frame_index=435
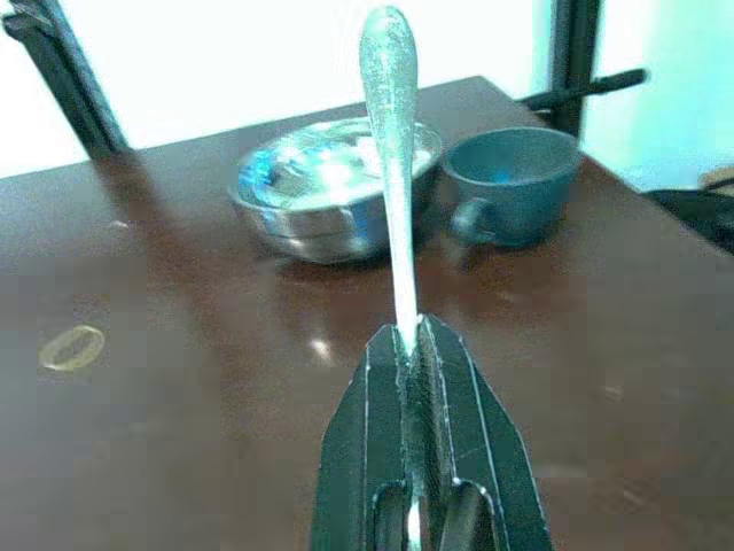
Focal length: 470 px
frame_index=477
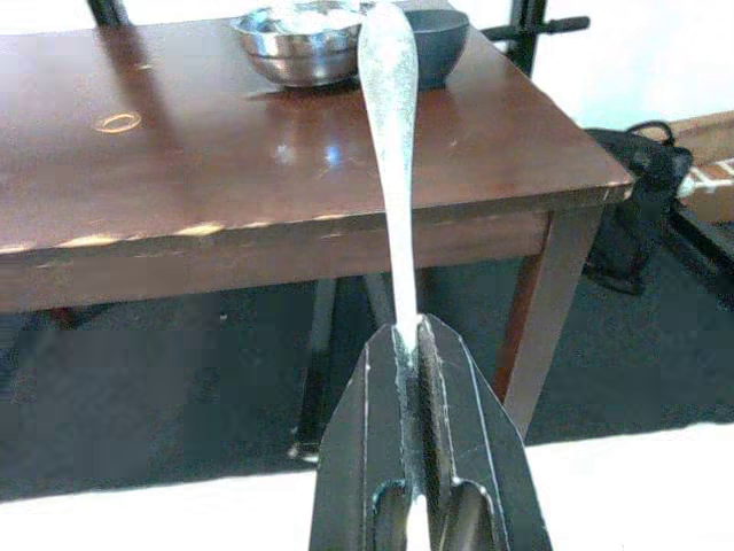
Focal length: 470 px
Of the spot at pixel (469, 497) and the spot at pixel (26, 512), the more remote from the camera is the spot at pixel (26, 512).
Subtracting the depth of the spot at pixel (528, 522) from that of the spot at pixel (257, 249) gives 28.9 cm.
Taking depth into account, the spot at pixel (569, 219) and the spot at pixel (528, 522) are 33.9 cm apart.
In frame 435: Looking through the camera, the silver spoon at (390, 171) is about 11.5 cm away.
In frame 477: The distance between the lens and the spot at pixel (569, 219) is 36.3 cm.
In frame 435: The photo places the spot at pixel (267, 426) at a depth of 25.9 cm.
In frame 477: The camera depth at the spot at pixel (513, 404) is 54.4 cm.
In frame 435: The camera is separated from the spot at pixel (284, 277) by 36.6 cm.
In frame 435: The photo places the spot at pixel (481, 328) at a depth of 28.8 cm.
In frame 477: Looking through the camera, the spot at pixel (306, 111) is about 45.9 cm away.
